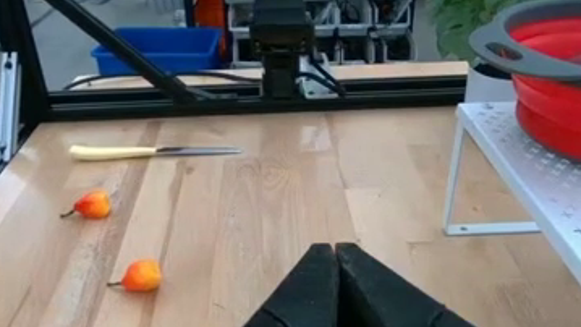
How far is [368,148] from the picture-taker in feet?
2.218

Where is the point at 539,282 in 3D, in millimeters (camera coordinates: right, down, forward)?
(221, 106, 464)

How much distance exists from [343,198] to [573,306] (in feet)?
0.794

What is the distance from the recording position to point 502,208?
559 mm

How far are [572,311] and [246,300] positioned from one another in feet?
0.893

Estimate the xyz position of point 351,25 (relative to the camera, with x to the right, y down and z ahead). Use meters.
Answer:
(0.275, -0.620, 2.361)

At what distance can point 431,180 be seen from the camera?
23.98 inches

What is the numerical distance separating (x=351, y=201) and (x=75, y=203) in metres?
0.309

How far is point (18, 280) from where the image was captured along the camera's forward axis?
47.0 cm

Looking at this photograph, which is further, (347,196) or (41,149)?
(41,149)

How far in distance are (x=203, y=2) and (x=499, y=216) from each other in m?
2.362

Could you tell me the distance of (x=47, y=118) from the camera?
0.755 metres

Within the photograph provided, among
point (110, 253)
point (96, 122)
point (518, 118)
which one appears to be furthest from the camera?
point (96, 122)

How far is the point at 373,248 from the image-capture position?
0.505 metres

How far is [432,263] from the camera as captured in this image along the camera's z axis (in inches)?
19.12

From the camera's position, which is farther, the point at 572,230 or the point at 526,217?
the point at 526,217

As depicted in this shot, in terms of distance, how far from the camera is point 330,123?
2.419 ft

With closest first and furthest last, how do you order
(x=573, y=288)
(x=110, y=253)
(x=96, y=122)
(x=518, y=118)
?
1. (x=518, y=118)
2. (x=573, y=288)
3. (x=110, y=253)
4. (x=96, y=122)

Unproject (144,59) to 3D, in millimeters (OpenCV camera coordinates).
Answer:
(-205, -147, 733)

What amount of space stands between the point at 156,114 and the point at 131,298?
36.8 centimetres

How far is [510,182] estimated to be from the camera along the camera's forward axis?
0.367 meters

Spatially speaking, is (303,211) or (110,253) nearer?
(110,253)

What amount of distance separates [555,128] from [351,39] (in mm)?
2138
